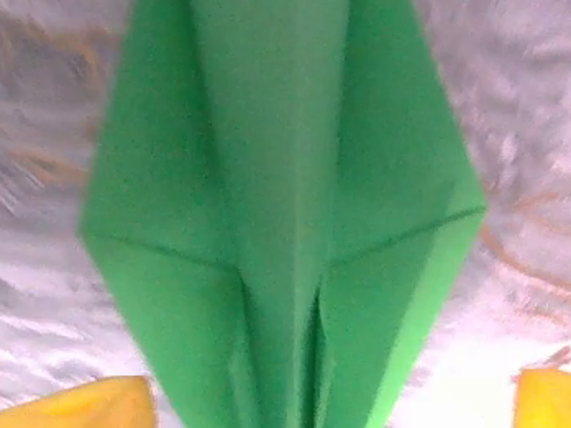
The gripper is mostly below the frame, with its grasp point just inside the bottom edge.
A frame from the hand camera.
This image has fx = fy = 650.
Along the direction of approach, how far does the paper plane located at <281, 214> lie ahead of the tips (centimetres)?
7.8

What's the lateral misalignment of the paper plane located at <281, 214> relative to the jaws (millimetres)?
left by 13

